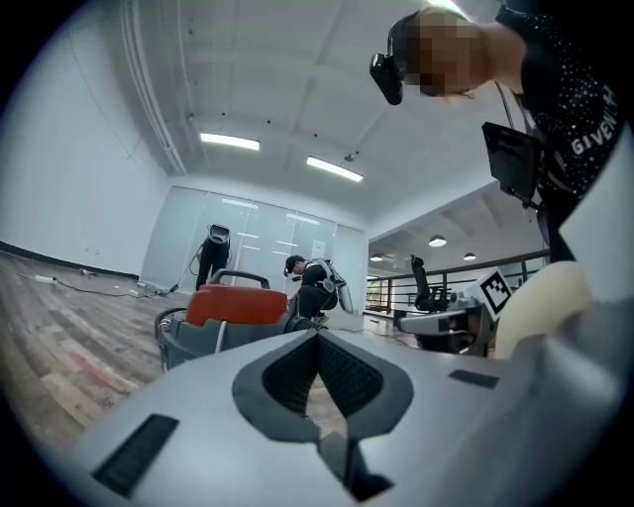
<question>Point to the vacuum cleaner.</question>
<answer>x=238, y=305</answer>
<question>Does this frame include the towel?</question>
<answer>nope</answer>
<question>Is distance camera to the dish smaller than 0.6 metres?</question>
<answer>No dish in view, so I can't say.</answer>
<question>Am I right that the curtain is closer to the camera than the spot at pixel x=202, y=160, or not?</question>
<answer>I don't see the curtain anywhere in the frame.</answer>
